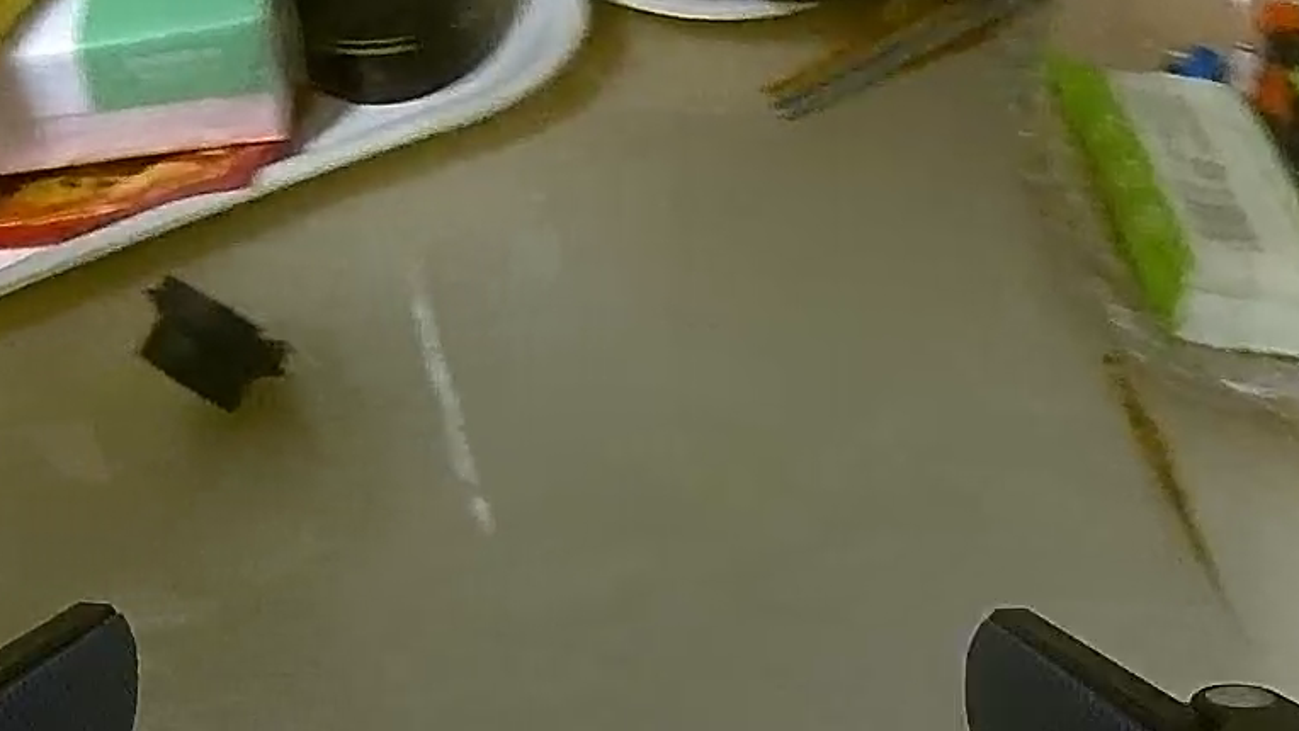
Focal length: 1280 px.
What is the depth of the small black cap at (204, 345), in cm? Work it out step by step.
Actual span ≈ 3.2 cm
Edge pixels: (153, 311), (261, 383)
Span in the image = sqrt((261 - 153)^2 + (383 - 311)^2) = 130 px
Depth = focal length * actual span / span in the image = 1280 * 3.2 / 130 = 31.5 cm
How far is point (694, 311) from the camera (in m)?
0.33
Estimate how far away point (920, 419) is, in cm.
29.4
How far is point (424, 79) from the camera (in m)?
0.40
